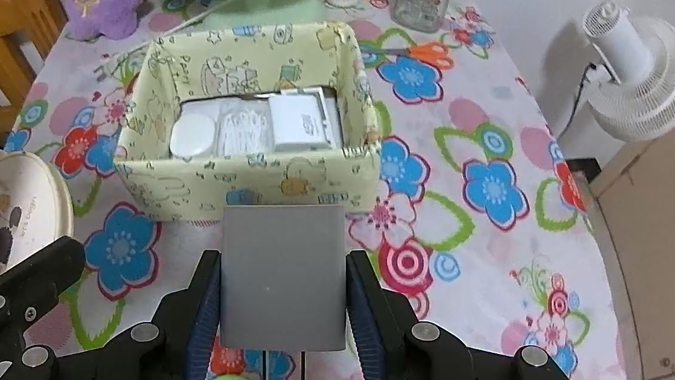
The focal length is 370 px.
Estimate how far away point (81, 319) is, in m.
0.278
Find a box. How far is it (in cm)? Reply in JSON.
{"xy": [241, 60], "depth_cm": 35.4}
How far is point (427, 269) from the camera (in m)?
0.297
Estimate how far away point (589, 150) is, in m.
1.052
